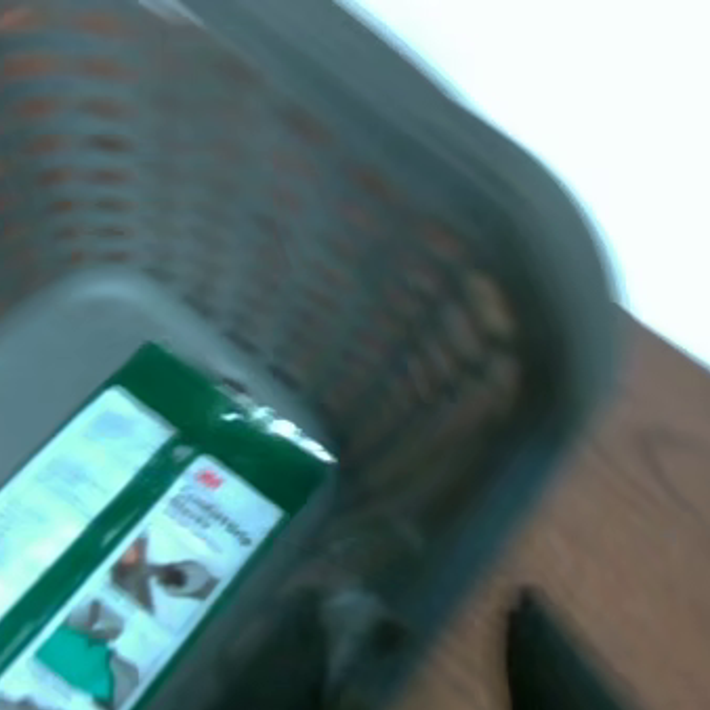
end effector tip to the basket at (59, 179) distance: 14.5 inches
